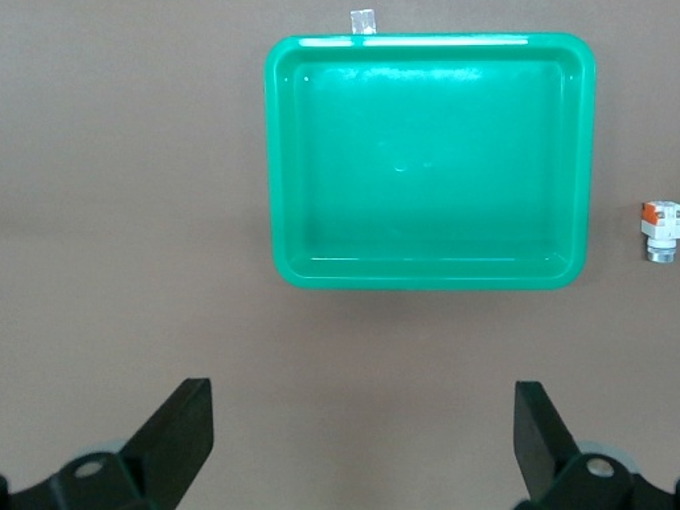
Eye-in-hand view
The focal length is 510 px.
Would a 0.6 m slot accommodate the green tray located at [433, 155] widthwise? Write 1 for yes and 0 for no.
1
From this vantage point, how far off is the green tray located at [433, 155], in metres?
Roughly 0.55 m
